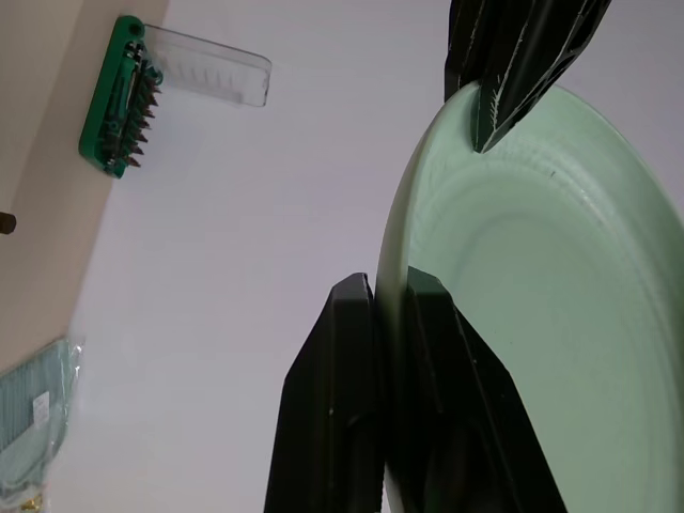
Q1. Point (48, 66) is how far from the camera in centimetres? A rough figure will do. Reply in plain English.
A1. 32 cm.

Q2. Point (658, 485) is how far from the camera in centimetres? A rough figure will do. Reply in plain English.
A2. 15 cm.

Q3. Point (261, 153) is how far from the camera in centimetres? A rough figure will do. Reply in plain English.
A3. 57 cm.

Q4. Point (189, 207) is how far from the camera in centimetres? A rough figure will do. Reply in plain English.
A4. 54 cm.

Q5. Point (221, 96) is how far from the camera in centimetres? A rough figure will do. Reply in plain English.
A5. 55 cm.

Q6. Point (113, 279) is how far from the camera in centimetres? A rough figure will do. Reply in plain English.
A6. 51 cm.

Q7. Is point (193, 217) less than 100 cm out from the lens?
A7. Yes.

